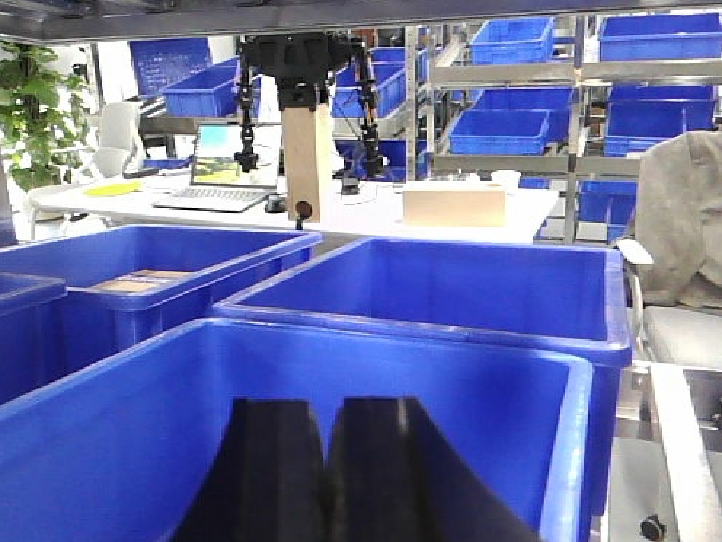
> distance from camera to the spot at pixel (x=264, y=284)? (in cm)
Roughly 70.4 cm from the viewpoint.
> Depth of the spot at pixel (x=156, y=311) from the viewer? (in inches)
Depth: 27.4 in.
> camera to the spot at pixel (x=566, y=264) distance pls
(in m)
0.891 m or so.
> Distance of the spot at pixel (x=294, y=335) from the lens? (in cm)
56.2 cm, roughly.
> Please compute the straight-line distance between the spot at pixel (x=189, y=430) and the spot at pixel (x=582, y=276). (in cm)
They're about 52.8 cm apart.
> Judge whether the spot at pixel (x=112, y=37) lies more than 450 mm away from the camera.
Yes.
